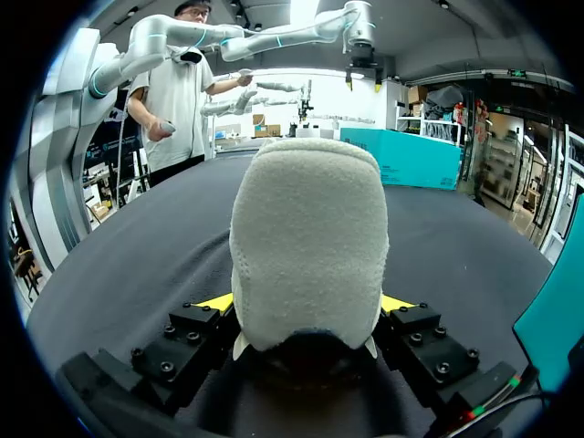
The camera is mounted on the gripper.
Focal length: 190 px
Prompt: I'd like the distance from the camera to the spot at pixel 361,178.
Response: 0.067 meters

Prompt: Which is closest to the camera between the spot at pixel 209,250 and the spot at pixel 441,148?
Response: The spot at pixel 209,250

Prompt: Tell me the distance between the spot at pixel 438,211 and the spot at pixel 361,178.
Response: 0.349 meters

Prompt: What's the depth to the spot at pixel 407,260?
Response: 0.190 meters

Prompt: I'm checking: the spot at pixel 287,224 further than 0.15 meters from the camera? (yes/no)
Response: No

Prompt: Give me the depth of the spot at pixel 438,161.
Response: 0.422 meters

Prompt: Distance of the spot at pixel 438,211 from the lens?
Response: 0.317 meters

